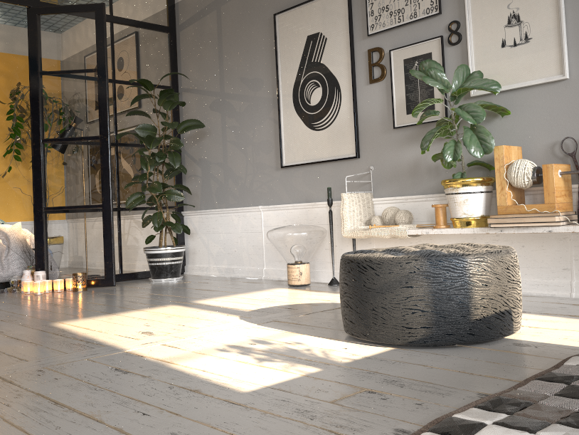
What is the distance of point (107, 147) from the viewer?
5.12 meters

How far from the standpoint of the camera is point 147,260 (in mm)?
5433

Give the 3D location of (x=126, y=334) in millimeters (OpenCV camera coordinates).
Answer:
(-741, 534, 2925)

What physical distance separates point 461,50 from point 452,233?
1.14m

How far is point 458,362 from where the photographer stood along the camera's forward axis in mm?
2073

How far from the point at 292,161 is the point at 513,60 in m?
1.92

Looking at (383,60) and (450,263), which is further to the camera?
(383,60)

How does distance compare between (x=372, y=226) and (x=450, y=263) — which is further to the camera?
(x=372, y=226)

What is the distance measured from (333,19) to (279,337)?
2699 mm

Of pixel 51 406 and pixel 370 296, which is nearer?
pixel 51 406

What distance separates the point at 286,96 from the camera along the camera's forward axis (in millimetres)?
4913

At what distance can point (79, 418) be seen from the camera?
171 centimetres

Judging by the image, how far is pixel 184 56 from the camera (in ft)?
19.6

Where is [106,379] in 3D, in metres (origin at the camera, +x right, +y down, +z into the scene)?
(-0.60, 0.53, 2.11)

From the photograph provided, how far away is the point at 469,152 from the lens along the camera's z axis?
3.34 meters

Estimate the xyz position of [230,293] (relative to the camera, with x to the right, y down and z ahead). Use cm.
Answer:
(-40, 51, 430)

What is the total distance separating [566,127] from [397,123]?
1.12 meters

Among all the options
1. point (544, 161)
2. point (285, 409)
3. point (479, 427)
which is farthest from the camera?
point (544, 161)

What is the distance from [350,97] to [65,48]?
7.99ft

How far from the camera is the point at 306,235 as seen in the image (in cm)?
434

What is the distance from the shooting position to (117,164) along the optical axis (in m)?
5.64

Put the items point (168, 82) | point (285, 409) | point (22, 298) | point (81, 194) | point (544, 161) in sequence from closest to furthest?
point (285, 409) → point (544, 161) → point (22, 298) → point (81, 194) → point (168, 82)

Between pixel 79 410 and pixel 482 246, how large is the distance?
160cm
